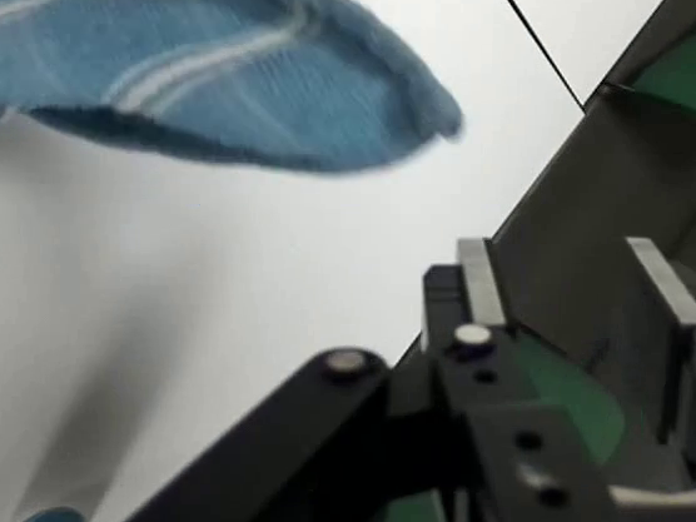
Pixel (261, 308) lies at roughly 0.739 m from the camera.
Between pixel (89, 414) and pixel (276, 311), the distance is 0.159 m.
The range from the camera to pixel (160, 220) is 0.652 m.
Pixel (133, 369) is at a depth of 0.695 m.
The distance from the camera to pixel (667, 153) is 1.765 m.
From the lens, pixel (598, 194) is about 1.683 m away.
Seen from the camera, pixel (276, 311) lies at a depth of 0.749 m.
Along the camera's viewing axis, pixel (89, 414) is 0.692 m out.
